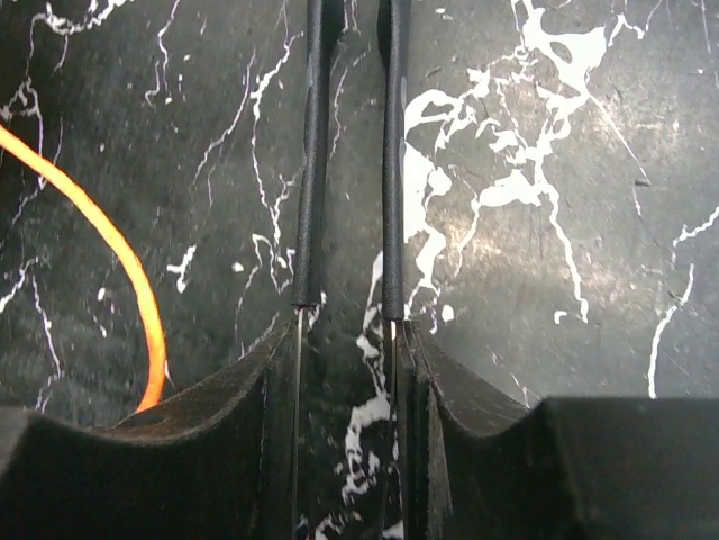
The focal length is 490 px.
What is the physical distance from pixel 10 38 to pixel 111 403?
0.141 m

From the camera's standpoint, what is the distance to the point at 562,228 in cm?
15.4

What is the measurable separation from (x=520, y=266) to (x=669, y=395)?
0.063 metres

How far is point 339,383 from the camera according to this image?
0.524 ft

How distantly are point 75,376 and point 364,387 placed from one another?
102 millimetres

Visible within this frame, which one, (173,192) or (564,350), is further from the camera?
(173,192)

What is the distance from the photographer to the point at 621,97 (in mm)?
155

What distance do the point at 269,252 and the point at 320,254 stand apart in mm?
18

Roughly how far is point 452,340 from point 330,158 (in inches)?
2.88

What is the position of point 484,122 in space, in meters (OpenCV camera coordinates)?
(0.042, -0.049, 0.161)

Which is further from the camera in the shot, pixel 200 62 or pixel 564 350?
pixel 200 62

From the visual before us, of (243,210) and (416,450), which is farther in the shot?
(243,210)

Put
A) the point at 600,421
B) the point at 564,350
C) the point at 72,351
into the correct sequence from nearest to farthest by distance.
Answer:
the point at 600,421, the point at 564,350, the point at 72,351

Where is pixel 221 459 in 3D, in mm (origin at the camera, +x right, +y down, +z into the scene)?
(-19, 27, 69)

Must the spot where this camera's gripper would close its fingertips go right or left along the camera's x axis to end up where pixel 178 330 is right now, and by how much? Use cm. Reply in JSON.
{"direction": "left", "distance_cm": 5.9}

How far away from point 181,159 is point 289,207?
4.3 cm

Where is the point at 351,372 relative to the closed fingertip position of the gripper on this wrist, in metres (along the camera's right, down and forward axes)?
(0.000, 0.015, 0.010)

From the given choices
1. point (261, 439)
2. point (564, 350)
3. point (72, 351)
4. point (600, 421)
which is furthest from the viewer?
point (72, 351)

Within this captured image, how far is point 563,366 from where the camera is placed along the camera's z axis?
0.495 ft

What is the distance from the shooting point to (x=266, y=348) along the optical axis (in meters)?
0.116

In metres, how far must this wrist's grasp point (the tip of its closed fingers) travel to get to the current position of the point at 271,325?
0.030

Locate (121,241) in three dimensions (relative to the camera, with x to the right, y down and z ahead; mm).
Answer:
(-83, -10, 174)

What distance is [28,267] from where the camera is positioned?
0.178m

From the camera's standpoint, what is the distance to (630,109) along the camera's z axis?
0.155 meters

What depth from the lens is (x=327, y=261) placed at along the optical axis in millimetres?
164

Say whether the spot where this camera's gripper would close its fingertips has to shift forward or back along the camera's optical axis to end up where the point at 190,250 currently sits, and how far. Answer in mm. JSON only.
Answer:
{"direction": "forward", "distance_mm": 21}

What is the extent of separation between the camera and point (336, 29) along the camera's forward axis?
0.171m
